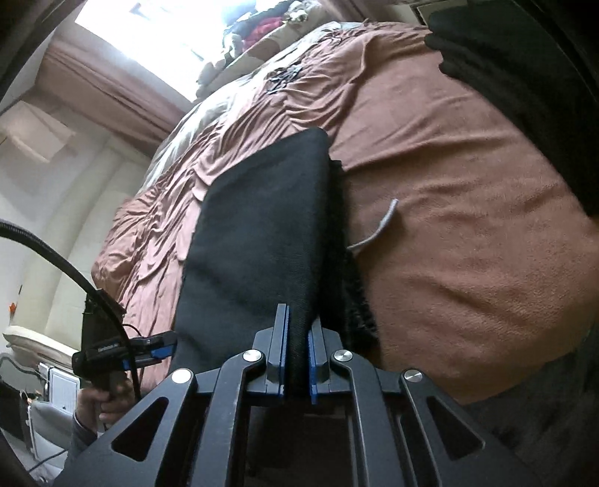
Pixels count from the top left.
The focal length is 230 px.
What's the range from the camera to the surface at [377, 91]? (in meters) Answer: 0.246 m
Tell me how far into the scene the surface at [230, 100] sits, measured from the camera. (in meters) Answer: 0.807 m
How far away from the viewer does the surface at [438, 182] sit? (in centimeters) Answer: 14.6 cm
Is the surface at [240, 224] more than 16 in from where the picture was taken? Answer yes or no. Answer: no
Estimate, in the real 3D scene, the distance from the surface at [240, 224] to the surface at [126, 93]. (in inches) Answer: 70.2 in
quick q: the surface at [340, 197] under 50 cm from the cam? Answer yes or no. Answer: yes
